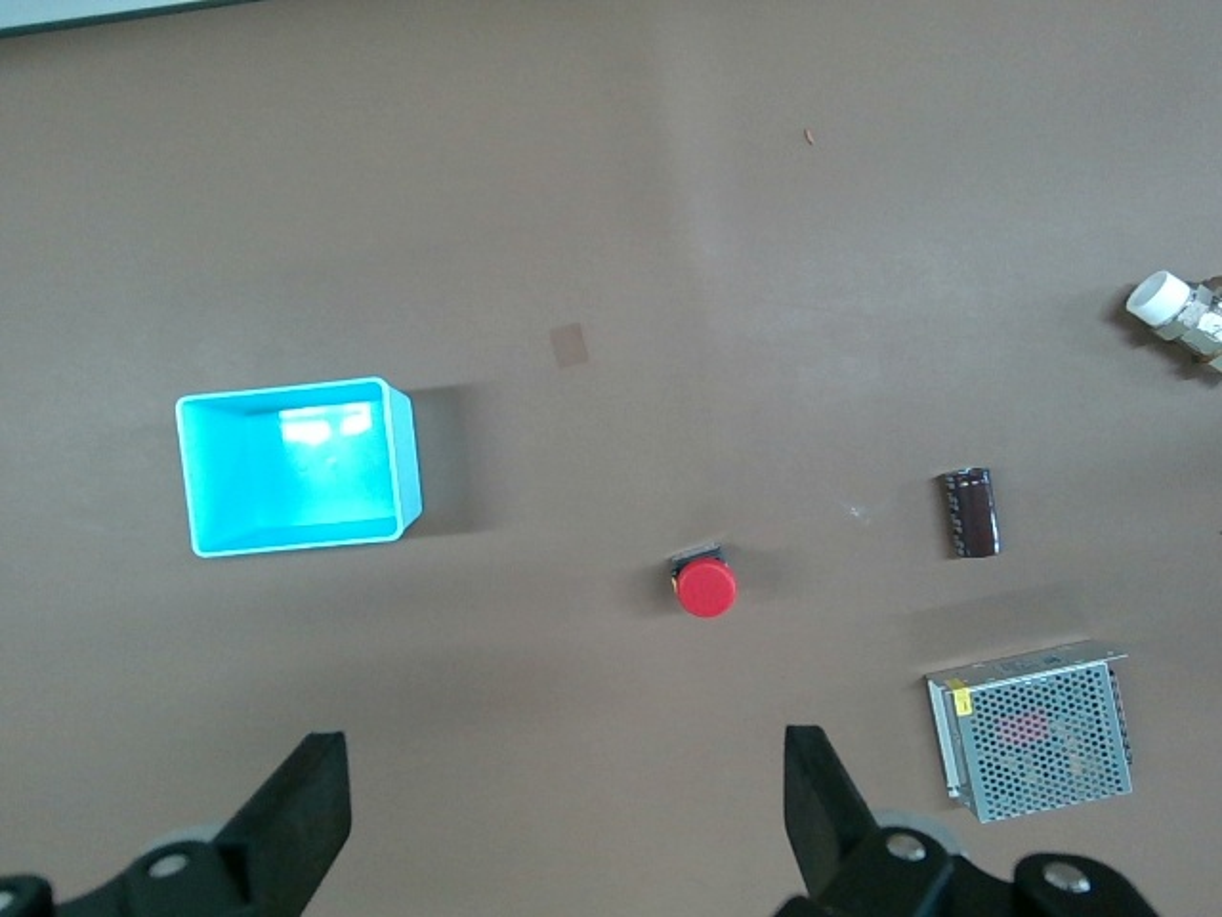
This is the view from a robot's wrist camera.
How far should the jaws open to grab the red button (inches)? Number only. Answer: 1.6
